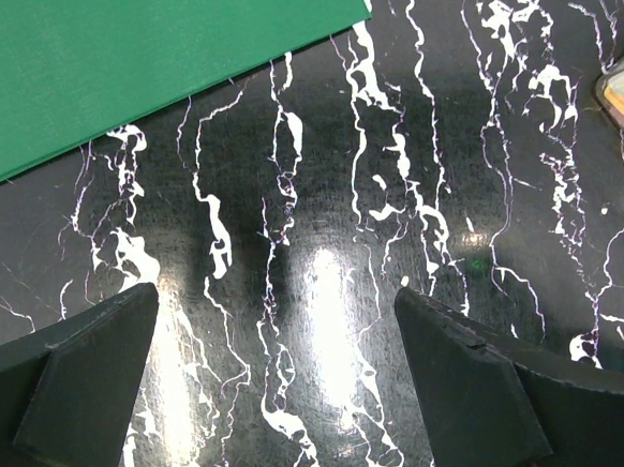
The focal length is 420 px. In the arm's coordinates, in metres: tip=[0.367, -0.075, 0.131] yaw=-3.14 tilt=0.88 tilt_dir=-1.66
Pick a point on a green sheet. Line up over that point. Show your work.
Green sheet: pixel (48, 65)
Going straight down, the gripper lands at: (256, 275)
Gap right in the image ≈ -0.126 m
Gap up in the image ≈ 0.123 m
Image right, in the arm's axes = (cos(yaw), sin(yaw)) = (cos(-3.14), sin(-3.14)) = (-1.000, -0.002)
Image up, in the arm's axes = (-sin(yaw), cos(yaw)) = (0.002, -1.000)
Move = gap right × image right + gap up × image up = -0.126 × (-1.000, -0.002) + 0.123 × (0.002, -1.000) = (0.126, -0.123) m
New position = tip + move = (0.367, -0.075) + (0.126, -0.123) = (0.493, -0.198) m
Distance to move = √(0.126² + (-0.123)²) = 0.176 m
Lined up to begin with (within 0.02 m)? 0.176 ≥ 0.02, so no
